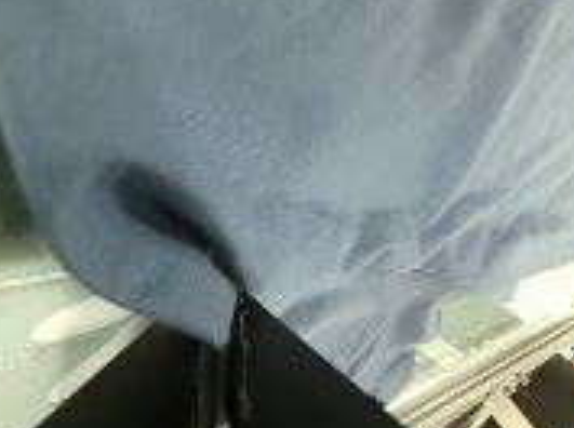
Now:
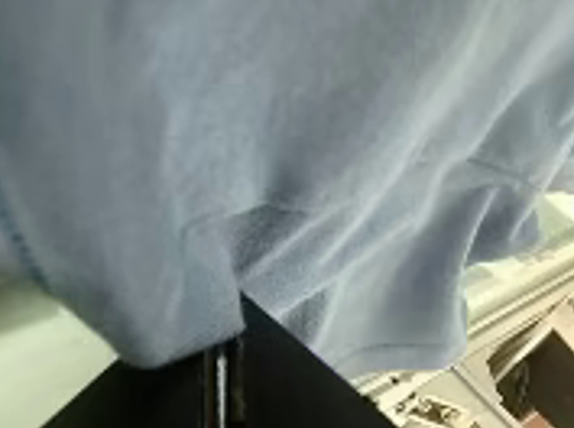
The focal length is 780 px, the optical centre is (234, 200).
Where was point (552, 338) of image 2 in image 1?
[490, 423]
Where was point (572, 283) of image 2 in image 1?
[504, 373]
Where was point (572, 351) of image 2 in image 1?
out of view
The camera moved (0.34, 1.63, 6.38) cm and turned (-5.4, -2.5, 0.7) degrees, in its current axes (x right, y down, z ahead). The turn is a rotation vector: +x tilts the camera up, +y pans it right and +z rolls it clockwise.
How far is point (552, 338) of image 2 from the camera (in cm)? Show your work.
Match in image 1: (490, 423)
Lens distortion: small
With the camera's turn undone = (490, 423) rotated by (5.4, 2.5, -0.7) degrees = (524, 345)
Parallax in x = 524 − 552 = -28 px
Pixels from centre = 524 − 234 = 290 px
Depth = (focal length × move right − pixels from centre × move ahead) ÷ parallax = (780 × 0.34 − 290 × 6.38) ÷ (-28) = (265.2 − 1850.2) ÷ (-28) = -1585 ÷ (-28) = 56.6 cm
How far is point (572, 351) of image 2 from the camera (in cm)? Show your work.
Match in image 1: out of view, so can't triangulate
Depth by eye ≈ 53.4 cm
